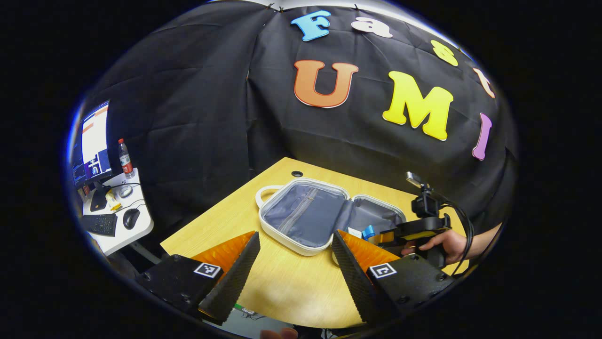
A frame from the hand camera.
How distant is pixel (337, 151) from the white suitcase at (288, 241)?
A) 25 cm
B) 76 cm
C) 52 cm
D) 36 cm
C
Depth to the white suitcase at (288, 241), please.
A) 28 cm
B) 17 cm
A
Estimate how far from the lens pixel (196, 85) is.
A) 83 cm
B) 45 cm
B
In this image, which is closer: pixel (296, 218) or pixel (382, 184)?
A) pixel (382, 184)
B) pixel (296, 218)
B
